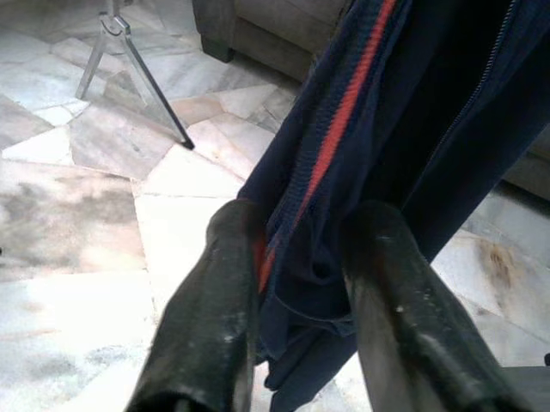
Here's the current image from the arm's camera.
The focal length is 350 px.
The estimated depth of point (516, 297) from the camera is 92.0 centimetres.
Seen from the camera, point (15, 331) lies at a depth of 64.4 centimetres.
The depth of point (536, 303) is 92.0 centimetres.
